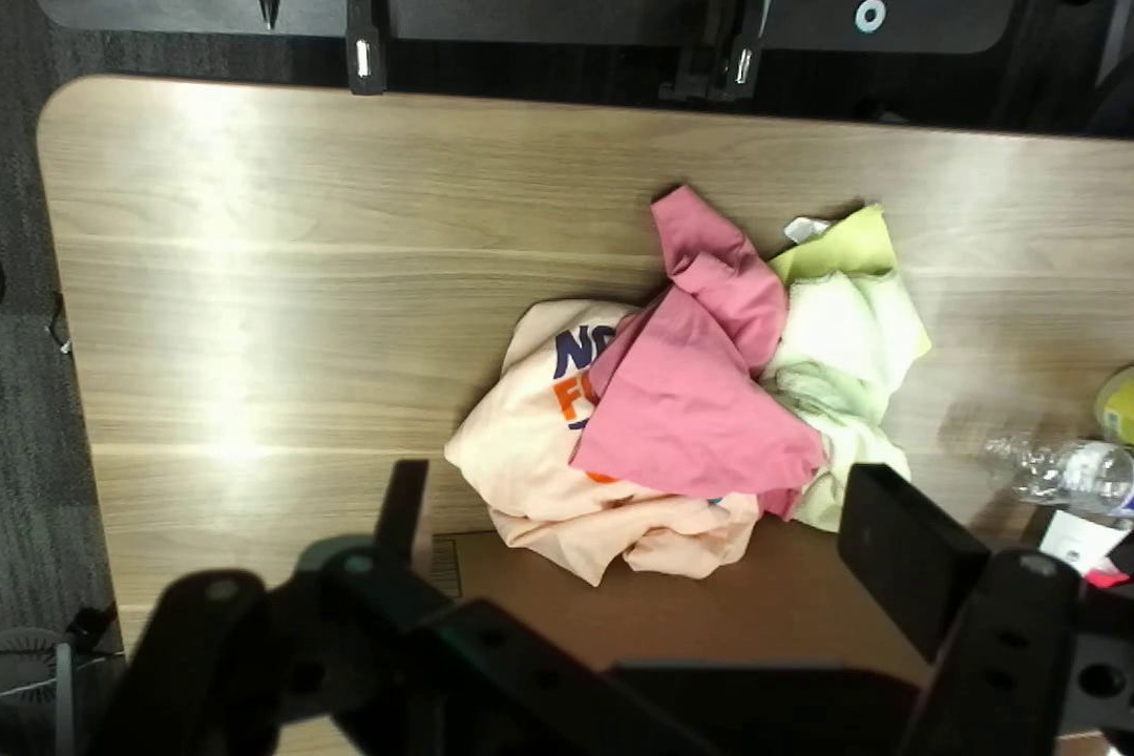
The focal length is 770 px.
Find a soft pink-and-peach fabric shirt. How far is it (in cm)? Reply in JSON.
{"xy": [658, 420], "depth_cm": 58.3}
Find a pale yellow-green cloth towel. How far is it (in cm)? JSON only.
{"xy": [837, 347], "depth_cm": 59.8}
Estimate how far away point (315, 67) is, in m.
1.186
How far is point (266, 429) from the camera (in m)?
0.626
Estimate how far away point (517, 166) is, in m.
0.558
